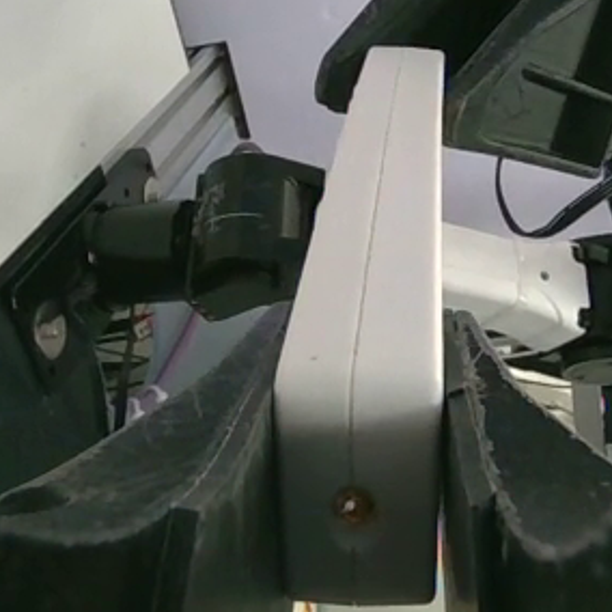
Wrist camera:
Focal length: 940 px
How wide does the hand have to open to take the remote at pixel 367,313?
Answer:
0.019 m, roughly.
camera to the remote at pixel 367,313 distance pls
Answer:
Roughly 0.117 m.
